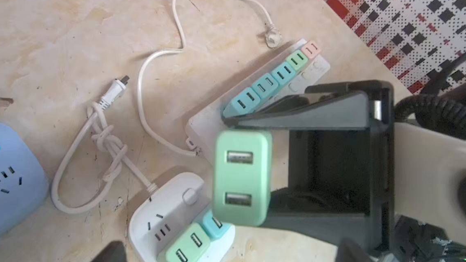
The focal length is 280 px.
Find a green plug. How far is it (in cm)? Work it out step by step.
Pixel: (242, 182)
Opposite edges: (213, 176), (270, 179)
Size in the image = sqrt((270 - 213)^2 + (179 - 176)^2) = 57 px
Actual size ≈ 2.6 cm
Depth = focal length * actual size / size in the image = 280 * 2.6 / 57 = 12.8 cm
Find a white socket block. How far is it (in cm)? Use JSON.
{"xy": [157, 209], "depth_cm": 29.8}
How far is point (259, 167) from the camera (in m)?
0.12
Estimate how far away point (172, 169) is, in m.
0.35
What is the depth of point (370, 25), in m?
0.71
